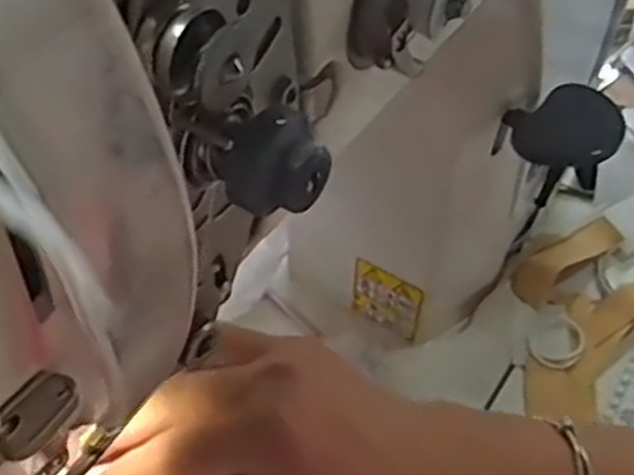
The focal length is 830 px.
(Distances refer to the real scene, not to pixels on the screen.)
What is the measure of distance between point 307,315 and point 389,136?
0.581 feet

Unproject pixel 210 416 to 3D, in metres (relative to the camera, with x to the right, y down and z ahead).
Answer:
(-0.038, 0.063, 0.292)

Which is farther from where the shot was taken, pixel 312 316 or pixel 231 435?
pixel 312 316

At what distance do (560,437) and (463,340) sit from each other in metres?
0.20

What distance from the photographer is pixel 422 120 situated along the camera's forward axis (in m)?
0.41

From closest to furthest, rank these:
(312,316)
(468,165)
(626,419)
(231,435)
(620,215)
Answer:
(231,435) < (468,165) < (626,419) < (312,316) < (620,215)

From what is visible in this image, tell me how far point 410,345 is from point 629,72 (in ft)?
1.18

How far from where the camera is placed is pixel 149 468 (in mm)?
286

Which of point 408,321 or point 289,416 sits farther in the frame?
point 408,321

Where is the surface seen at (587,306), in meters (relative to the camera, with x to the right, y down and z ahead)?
(0.184, 0.047, 0.570)

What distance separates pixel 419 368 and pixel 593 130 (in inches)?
7.79

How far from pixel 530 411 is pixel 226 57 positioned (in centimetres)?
43.6

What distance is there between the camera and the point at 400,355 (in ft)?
1.79

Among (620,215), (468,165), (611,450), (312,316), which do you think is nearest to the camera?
(611,450)

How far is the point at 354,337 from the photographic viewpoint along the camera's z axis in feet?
1.86

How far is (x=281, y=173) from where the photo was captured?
162mm

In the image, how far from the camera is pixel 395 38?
216 mm

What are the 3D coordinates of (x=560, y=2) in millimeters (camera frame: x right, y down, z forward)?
(197, -190, 671)

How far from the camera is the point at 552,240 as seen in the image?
59.8 centimetres

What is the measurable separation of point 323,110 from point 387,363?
0.34 meters

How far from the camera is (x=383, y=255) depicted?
1.698 feet

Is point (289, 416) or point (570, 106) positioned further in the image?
point (570, 106)

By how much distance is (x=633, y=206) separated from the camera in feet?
2.07
